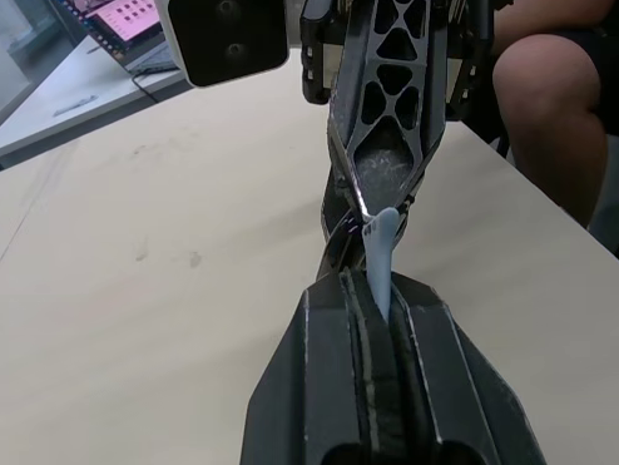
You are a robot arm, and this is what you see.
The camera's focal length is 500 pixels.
Can you measure pixel (163, 171) to pixel (237, 0) (mm)? Use a full sentence.
The Euclidean distance from pixel (163, 171) to pixel (237, 0) measures 320 mm.
Give the depth of pixel (385, 238) relative to the camera. Measure in mm. Use a full sentence.
From where the picture was taken, pixel (385, 238) is about 79 mm away.
Of the two, pixel (163, 171) and pixel (237, 0), which is closest to the camera? Use a full sentence.
Of the two, pixel (163, 171) and pixel (237, 0), the one nearest the camera is pixel (237, 0).
